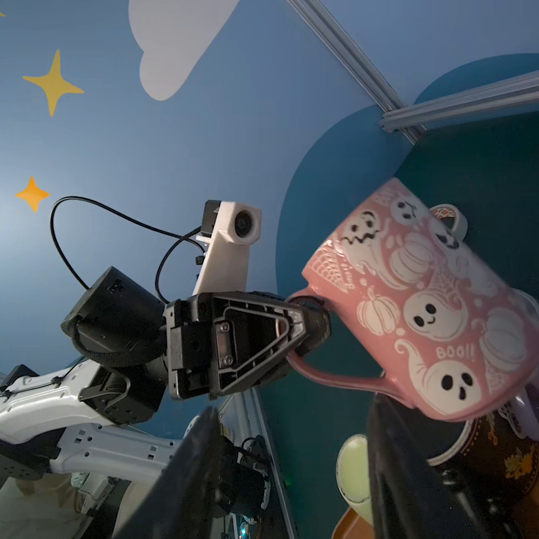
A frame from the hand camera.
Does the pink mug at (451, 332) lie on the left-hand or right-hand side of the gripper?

Right.

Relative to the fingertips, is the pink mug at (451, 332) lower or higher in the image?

Higher.

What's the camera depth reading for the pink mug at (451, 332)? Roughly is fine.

16 cm.

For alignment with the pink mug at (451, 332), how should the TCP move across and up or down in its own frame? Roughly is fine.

9 cm right, then 2 cm down.

